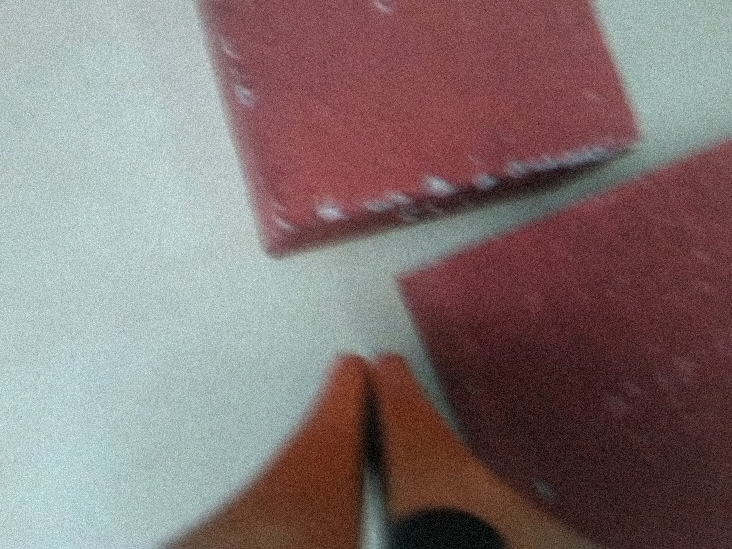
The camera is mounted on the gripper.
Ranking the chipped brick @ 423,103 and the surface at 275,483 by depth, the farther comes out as the chipped brick @ 423,103.
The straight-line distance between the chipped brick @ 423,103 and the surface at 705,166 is 8.5 centimetres.
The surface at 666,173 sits 16.6 centimetres from the camera.
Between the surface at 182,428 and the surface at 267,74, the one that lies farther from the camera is the surface at 182,428.
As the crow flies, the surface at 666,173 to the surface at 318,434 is 13.5 centimetres.
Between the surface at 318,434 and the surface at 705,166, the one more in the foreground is the surface at 318,434.
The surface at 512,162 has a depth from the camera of 17.1 centimetres.
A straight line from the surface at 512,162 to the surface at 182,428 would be 13.2 centimetres long.
